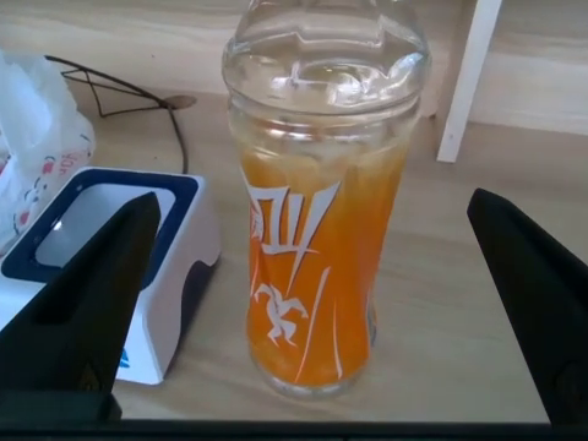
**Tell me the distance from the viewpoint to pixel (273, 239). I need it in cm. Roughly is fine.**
14cm

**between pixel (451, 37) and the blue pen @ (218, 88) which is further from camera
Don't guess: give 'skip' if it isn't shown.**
skip

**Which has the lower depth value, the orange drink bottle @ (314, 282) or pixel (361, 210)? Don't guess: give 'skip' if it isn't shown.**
pixel (361, 210)

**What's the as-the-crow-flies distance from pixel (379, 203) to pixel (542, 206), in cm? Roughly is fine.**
27cm

